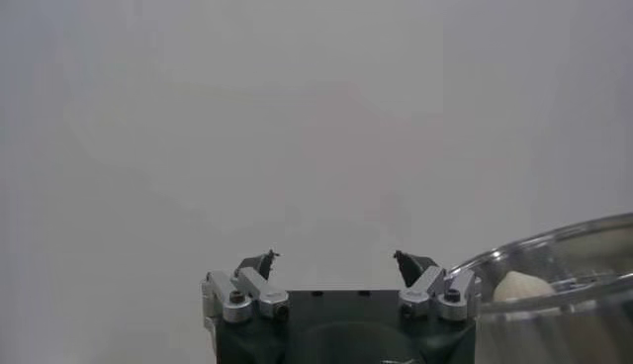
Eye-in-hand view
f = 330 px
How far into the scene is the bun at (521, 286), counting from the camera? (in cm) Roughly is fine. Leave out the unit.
43
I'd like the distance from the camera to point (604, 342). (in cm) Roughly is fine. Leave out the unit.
25
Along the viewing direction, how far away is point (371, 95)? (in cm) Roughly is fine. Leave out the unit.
57
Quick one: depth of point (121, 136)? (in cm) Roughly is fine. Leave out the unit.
55
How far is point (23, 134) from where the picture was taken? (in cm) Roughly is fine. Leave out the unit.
53
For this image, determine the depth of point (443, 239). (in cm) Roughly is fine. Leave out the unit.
59
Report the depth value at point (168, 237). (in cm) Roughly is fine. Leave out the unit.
56
